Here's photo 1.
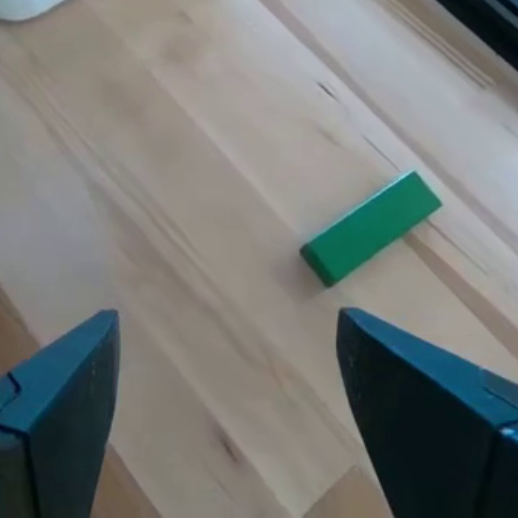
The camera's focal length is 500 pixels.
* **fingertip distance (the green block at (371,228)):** 17 centimeters
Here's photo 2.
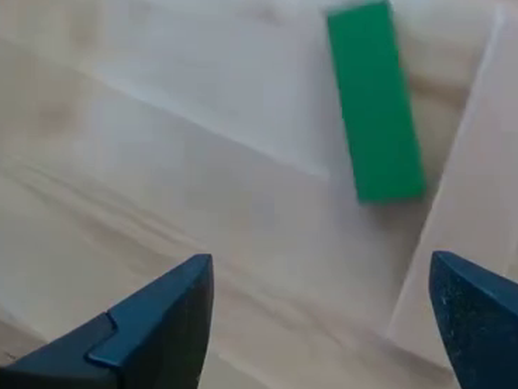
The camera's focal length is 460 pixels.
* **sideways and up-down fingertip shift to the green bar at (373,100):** 2 centimeters to the right and 3 centimeters up
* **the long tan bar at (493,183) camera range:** 15 centimeters
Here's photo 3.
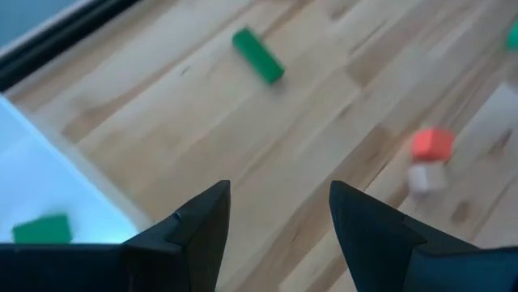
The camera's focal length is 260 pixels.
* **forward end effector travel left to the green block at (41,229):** 10 centimeters
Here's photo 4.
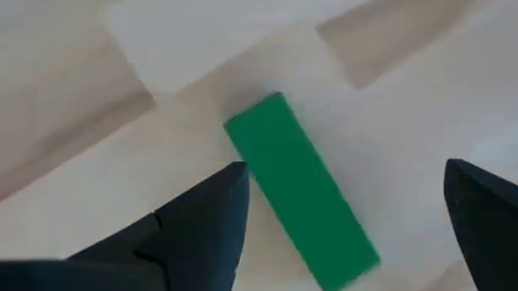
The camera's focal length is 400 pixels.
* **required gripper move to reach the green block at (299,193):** 2 centimeters to the left, 3 centimeters down and 3 centimeters forward
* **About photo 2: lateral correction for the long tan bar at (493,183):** right
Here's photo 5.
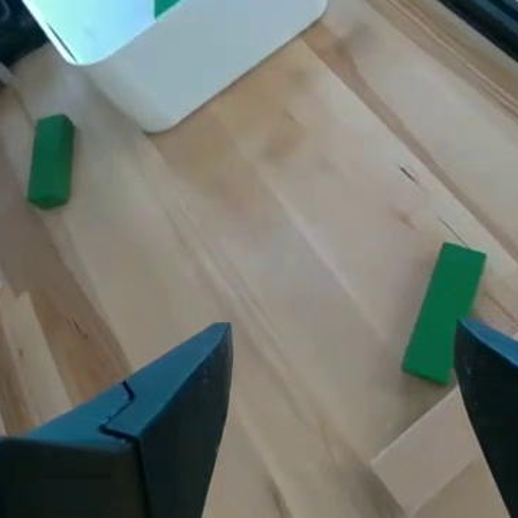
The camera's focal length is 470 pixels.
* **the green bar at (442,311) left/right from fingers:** 6 centimeters to the right
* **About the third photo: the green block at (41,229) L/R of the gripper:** left
